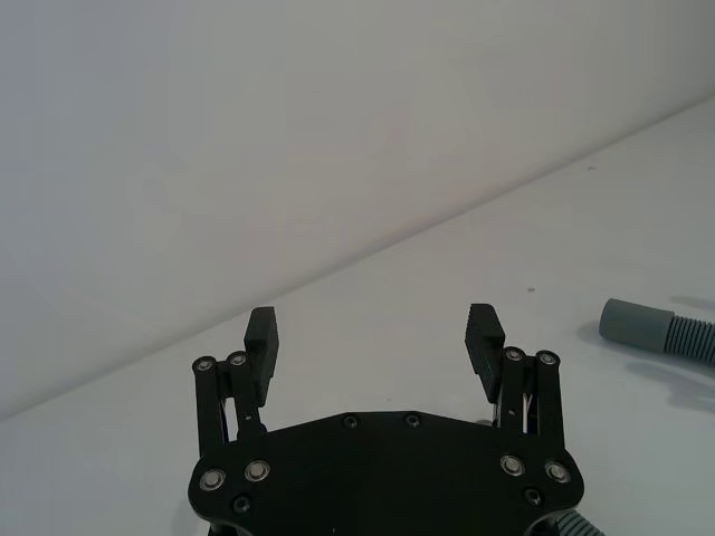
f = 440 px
depth reading for point (285, 144): 41 cm
depth order point (180, 414) vs point (187, 333) - farther: point (187, 333)
point (39, 104) depth beyond point (308, 494): 22 cm
point (113, 281) depth (from camera): 40 cm
camera depth of point (559, 213): 47 cm
point (113, 281) distance from point (559, 213): 45 cm
direct distance point (308, 494)–point (285, 144): 36 cm
